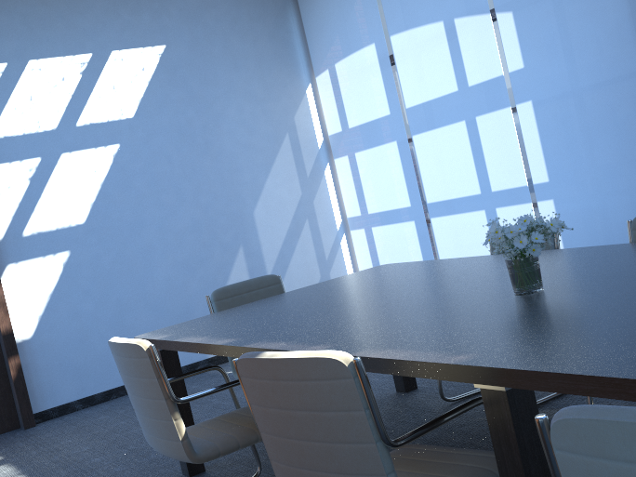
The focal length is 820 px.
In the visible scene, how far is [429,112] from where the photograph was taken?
23.6ft

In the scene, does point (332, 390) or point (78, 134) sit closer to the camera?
point (332, 390)

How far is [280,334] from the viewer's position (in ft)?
11.4

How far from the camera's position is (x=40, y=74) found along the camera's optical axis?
710 centimetres

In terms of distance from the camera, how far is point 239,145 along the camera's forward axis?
319 inches

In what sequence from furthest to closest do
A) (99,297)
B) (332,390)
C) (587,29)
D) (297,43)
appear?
1. (297,43)
2. (99,297)
3. (587,29)
4. (332,390)

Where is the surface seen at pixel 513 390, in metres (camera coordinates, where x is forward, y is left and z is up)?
(2.27, -0.53, -0.41)

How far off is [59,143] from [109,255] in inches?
42.5

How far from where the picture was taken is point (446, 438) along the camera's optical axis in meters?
4.24

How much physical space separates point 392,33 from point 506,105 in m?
1.44

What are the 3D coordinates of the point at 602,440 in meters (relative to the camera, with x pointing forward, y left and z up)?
(1.29, -0.43, -0.31)

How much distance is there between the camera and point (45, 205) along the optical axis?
7.04m

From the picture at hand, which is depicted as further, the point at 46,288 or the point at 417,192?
the point at 417,192

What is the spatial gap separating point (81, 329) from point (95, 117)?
1909 mm

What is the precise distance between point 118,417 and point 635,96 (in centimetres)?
442

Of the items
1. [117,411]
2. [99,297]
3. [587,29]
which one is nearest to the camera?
[587,29]

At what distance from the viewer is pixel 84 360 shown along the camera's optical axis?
711 centimetres

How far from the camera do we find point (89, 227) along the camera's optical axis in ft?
23.7

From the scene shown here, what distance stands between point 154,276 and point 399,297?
4162 mm

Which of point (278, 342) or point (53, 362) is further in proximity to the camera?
point (53, 362)

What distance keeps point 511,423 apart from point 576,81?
418 centimetres

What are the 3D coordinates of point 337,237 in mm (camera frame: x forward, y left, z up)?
(8615, -204, 10)

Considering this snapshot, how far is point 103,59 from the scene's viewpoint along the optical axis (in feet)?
24.4
